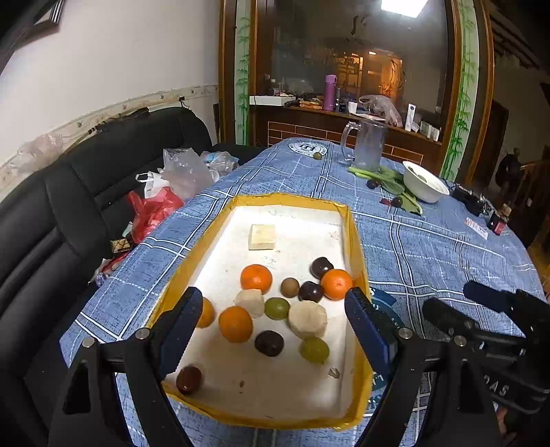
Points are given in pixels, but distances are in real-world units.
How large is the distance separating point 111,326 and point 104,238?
0.668 metres

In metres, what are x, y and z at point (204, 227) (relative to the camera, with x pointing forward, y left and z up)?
(0.311, 0.107, 0.006)

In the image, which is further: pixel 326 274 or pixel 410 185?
pixel 410 185

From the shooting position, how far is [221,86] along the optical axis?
117.5 centimetres

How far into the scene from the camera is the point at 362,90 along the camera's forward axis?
0.998 meters

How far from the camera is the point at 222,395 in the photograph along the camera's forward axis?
140 millimetres

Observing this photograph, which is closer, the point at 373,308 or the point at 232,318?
the point at 373,308

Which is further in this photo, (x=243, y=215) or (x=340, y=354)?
(x=243, y=215)

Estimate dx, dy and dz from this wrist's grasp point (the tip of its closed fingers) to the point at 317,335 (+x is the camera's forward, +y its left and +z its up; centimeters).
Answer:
(4.8, -4.1, -6.2)

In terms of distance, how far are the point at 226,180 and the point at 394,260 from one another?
0.349m

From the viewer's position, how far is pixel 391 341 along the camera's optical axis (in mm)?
65

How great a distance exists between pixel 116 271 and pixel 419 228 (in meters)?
0.504

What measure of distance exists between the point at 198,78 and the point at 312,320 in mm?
1709

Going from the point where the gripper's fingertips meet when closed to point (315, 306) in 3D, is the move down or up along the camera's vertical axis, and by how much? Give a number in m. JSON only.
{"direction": "down", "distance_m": 0.037}

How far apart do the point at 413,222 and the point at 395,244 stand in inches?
2.95

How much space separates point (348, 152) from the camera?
0.547 metres

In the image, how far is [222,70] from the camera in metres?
1.097

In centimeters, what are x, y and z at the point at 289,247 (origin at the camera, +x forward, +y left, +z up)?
(29.6, -2.1, -2.2)

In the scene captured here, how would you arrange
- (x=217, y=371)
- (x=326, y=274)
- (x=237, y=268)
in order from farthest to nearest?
1. (x=237, y=268)
2. (x=326, y=274)
3. (x=217, y=371)

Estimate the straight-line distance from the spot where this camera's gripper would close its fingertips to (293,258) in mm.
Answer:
152

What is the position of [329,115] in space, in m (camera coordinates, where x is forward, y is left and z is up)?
(1.036, -0.312, 0.653)

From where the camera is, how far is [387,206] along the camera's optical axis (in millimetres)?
375

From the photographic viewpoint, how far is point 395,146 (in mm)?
974

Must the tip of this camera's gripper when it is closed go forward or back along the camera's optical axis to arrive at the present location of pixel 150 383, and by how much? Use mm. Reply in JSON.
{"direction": "back", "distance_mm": 85}

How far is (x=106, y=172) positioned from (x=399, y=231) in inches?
40.32

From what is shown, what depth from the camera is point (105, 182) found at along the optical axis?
2.161ft

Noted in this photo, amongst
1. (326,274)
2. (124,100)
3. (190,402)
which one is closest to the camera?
(190,402)
